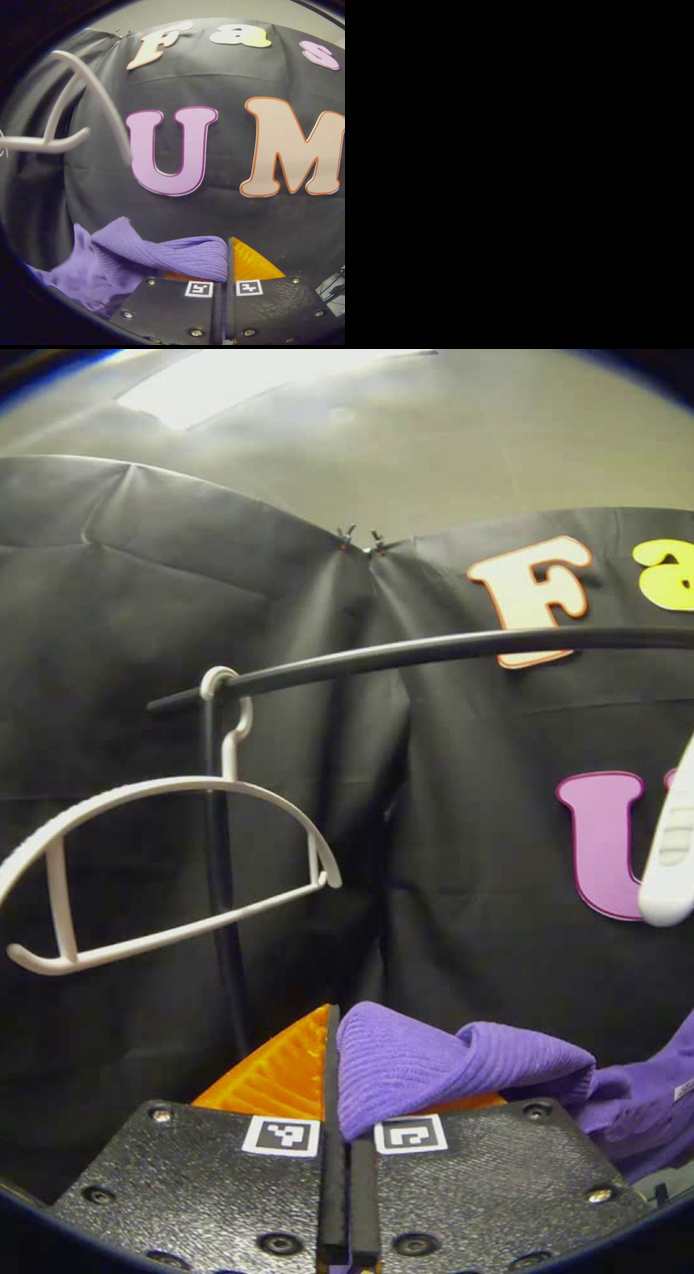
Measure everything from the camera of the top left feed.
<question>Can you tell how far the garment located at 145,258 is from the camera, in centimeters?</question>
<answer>Approximately 9.1 centimeters.</answer>
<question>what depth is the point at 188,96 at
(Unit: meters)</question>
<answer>The point at 188,96 sits about 0.410 meters away.</answer>
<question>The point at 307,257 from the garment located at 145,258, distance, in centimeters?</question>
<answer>I get 58.3 centimeters.</answer>
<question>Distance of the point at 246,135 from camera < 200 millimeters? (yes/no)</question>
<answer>no</answer>
